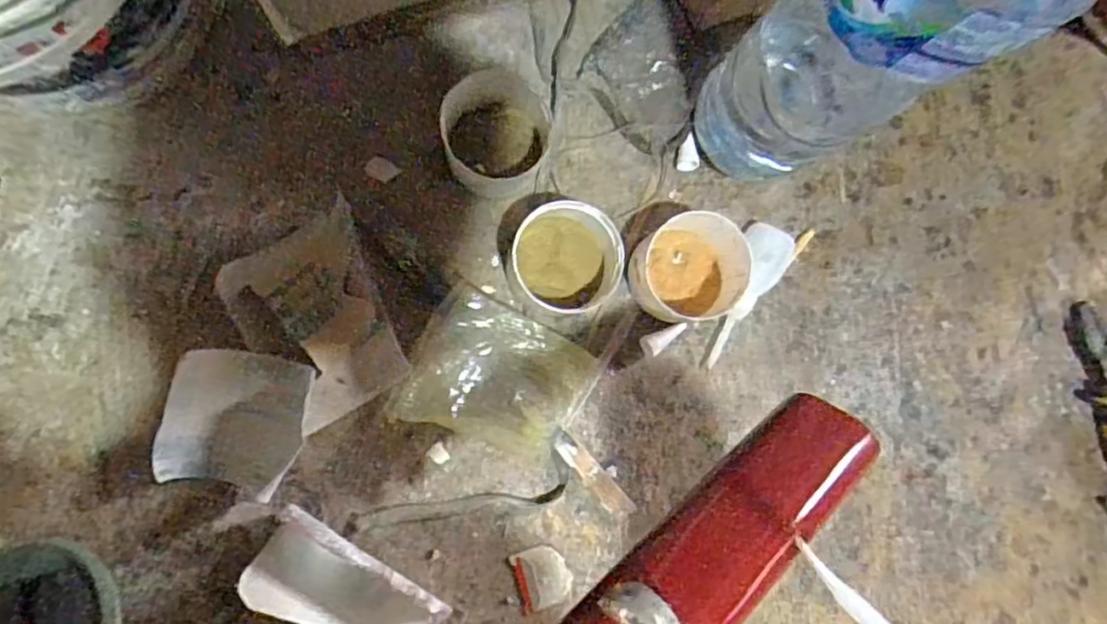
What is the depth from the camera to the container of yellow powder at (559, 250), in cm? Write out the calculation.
Opposite edges: (508, 260), (624, 259)
Real size parallel to the image plane: about 7.3 cm
Size in the image = sqrt((624 - 508)^2 + (260 - 259)^2) = 116 px
Focal length: about 660 px
Distance from the camera = focal length * real size / size in the image = 660 * 7.3 / 116 = 41.5 cm
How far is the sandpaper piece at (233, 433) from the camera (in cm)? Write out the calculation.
Opposite edges: (163, 409), (304, 435)
Real size parallel to the image plane: about 8.5 cm
Size in the image = sqrt((304 - 163)^2 + (435 - 409)^2) = 143 px
Distance from the camera = focal length * real size / size in the image = 660 * 8.5 / 143 = 39.2 cm
